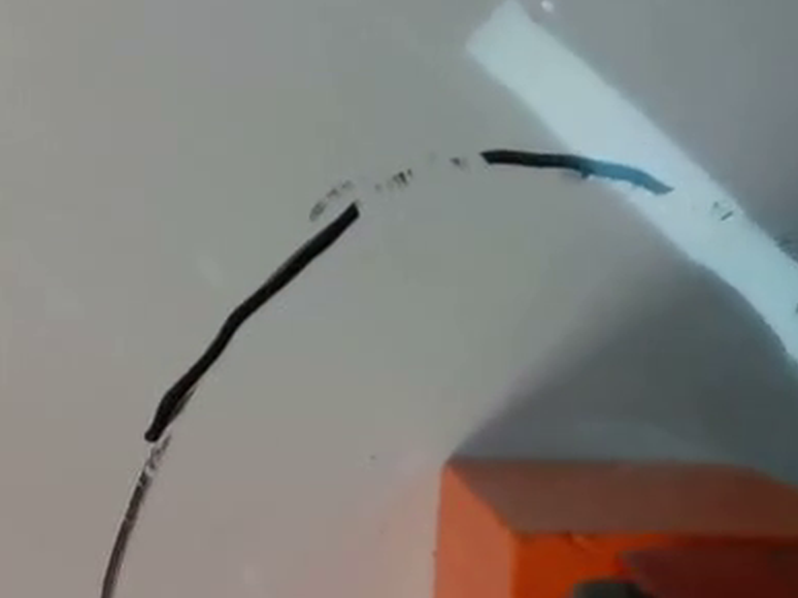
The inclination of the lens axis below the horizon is 83°.
